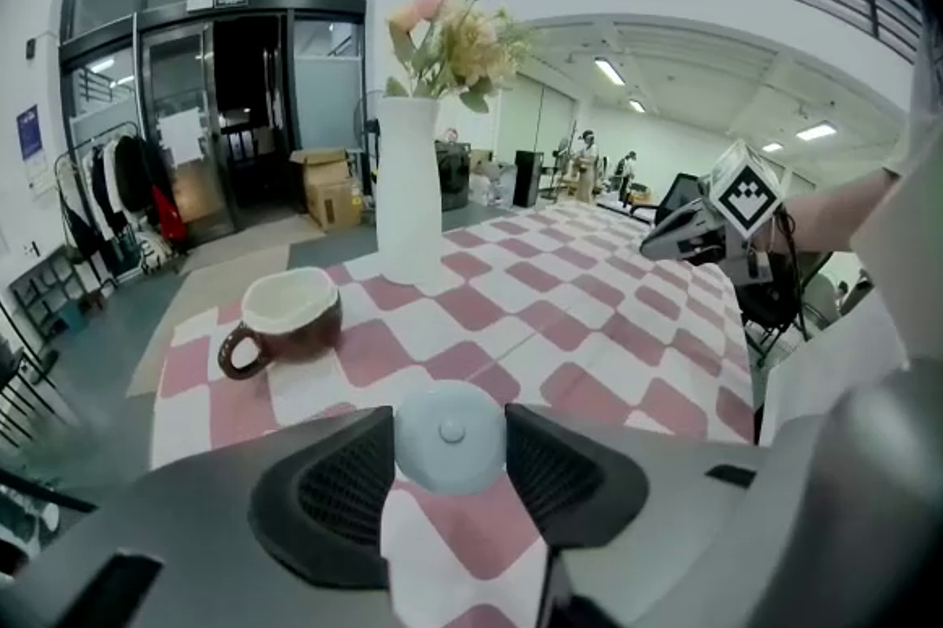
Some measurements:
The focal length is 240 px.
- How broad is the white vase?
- 7.5 cm
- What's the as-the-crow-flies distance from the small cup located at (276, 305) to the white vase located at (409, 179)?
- 19.7 cm
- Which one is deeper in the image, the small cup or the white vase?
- the white vase
